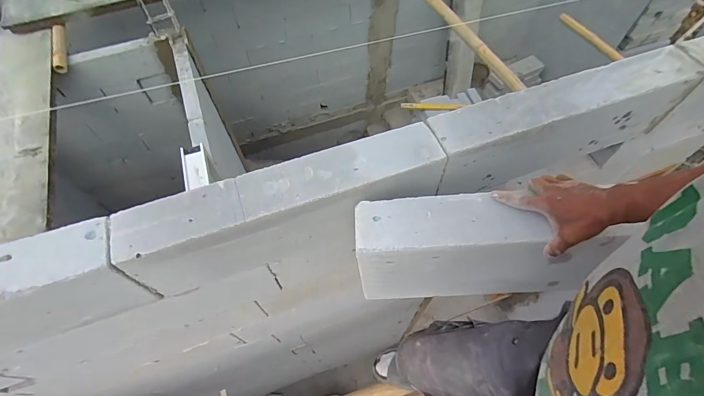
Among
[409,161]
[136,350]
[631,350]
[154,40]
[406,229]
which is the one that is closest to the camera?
[631,350]

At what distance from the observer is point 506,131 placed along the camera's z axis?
2.266 ft

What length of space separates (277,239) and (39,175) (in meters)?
1.61

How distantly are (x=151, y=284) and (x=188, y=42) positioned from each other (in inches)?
79.22

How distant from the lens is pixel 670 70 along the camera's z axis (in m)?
0.76

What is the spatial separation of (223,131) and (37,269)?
86.44 inches

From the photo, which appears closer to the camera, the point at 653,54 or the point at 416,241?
the point at 416,241

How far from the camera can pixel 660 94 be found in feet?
2.54

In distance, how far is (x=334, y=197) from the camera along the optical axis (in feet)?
2.13

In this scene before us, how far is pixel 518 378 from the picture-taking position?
51.8 centimetres

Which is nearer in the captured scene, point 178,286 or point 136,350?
point 178,286

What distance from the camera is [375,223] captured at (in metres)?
0.59

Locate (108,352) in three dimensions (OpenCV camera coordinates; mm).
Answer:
(-603, 383, 898)

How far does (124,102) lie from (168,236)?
232.5cm

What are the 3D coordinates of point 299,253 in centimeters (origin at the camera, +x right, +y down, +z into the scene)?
(-11.9, 12.4, 81.2)

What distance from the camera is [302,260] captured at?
2.818 ft

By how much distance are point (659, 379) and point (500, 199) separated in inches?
15.97

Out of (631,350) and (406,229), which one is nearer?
(631,350)

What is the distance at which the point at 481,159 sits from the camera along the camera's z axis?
73.2cm

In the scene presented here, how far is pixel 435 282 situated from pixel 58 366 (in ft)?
3.00

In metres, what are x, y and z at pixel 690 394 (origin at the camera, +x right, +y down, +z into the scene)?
(0.164, 0.095, 0.176)

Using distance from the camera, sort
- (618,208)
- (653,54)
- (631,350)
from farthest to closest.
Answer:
(653,54) > (618,208) > (631,350)

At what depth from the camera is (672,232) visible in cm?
23.0
